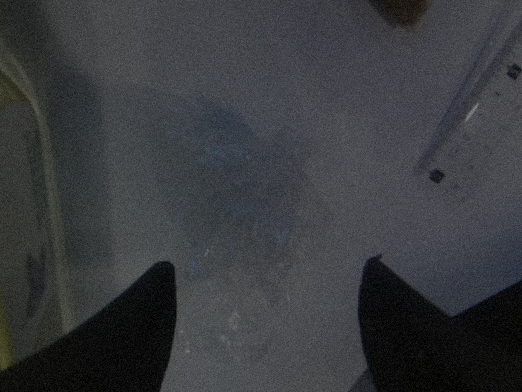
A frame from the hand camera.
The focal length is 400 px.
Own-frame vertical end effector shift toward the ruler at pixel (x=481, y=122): Up.
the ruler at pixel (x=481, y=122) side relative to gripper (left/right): Right.
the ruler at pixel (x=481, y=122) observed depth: 6.7 inches.
